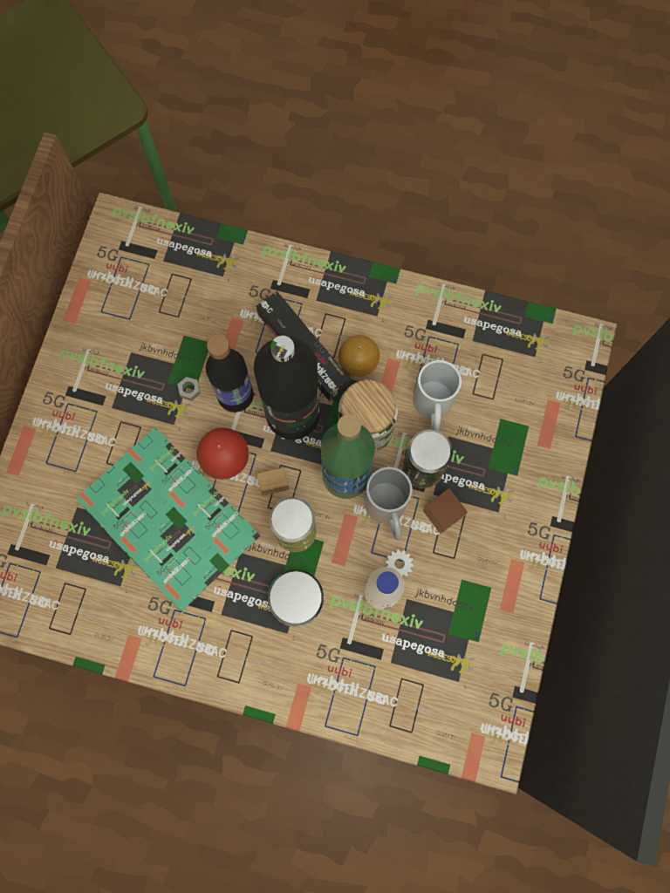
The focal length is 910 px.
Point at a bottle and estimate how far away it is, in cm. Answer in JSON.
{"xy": [347, 458], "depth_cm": 123.0}
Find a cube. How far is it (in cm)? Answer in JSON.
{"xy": [445, 511], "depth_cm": 138.8}
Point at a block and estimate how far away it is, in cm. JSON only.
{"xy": [272, 481], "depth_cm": 140.8}
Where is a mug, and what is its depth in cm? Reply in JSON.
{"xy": [388, 496], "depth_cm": 143.6}
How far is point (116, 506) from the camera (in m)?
1.426
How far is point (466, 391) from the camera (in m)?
1.483
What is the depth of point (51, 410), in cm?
147.4
